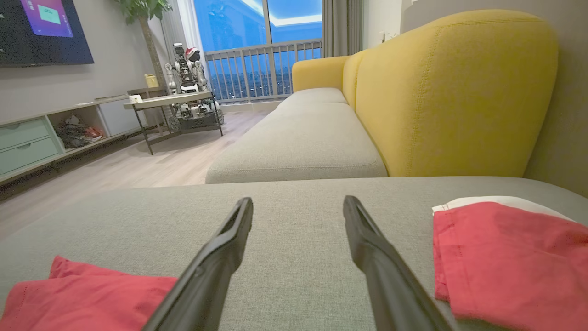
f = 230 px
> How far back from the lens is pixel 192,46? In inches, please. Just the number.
133.8
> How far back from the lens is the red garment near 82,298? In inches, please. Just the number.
8.0
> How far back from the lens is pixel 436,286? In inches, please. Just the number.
8.2
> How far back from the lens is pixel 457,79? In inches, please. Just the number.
18.3
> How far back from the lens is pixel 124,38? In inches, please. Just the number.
105.9
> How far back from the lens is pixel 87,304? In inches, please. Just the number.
7.8
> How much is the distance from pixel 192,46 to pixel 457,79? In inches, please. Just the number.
151.0
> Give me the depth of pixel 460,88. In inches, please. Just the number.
18.5
